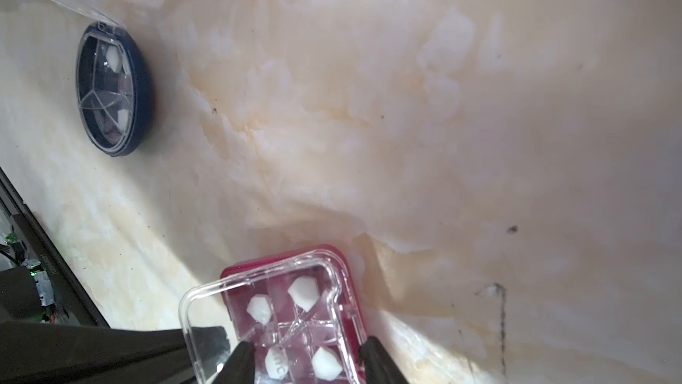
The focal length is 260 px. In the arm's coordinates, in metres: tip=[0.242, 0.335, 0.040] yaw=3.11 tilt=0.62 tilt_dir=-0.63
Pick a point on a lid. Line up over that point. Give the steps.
Lid: at (282, 303)
Where the gripper would land: (336, 329)
Offset right in the image ≈ -0.025 m
Offset up in the image ≈ 0.007 m
Image right, in the arm's axes = (cos(yaw), sin(yaw)) = (cos(3.11), sin(3.11)) = (-1.000, 0.032)
Image up, in the arm's axes = (-sin(yaw), cos(yaw)) = (-0.032, -1.000)
Move = offset right × image right + offset up × image up = -0.025 × (-1.000, 0.032) + 0.007 × (-0.032, -1.000) = (0.025, -0.008) m
Goal = tip + move = (0.242, 0.335) + (0.025, -0.008) = (0.267, 0.327) m
Distance to move = √(0.025² + (-0.008)²) = 0.026 m
Lined up before moving (within 0.02 m)? 0.026 ≥ 0.02, so no
